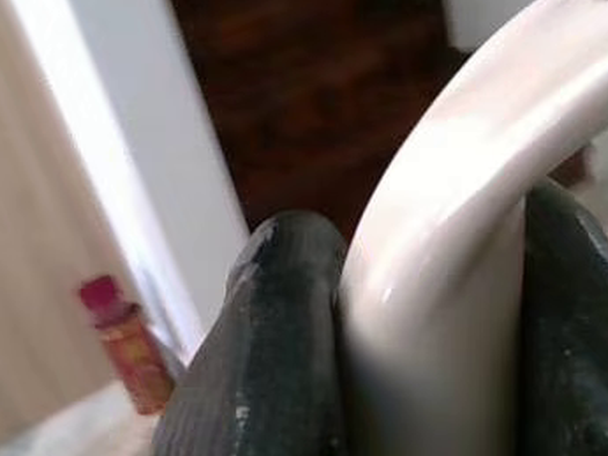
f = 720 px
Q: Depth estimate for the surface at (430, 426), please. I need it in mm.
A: 69 millimetres
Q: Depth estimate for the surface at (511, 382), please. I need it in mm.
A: 69 millimetres
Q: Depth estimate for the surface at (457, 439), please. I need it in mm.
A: 70 millimetres
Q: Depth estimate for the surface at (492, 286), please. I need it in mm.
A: 64 millimetres
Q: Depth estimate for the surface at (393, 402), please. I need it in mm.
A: 69 millimetres
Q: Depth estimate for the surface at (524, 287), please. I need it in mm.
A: 70 millimetres
